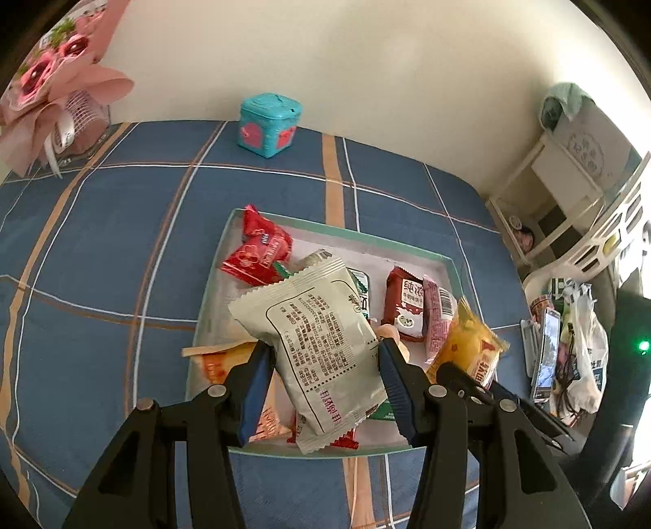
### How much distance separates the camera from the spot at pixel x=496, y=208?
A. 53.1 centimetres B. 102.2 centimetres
A.

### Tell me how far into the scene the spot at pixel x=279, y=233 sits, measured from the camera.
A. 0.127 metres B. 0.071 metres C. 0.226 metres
C.

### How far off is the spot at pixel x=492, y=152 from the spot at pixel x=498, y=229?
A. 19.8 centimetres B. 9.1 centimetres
A.

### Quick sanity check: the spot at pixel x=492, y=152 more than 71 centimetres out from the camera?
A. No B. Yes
A.

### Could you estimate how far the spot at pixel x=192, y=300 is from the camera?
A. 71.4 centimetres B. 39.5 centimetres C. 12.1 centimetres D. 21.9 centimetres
D.

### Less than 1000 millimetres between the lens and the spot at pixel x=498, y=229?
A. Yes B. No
A.

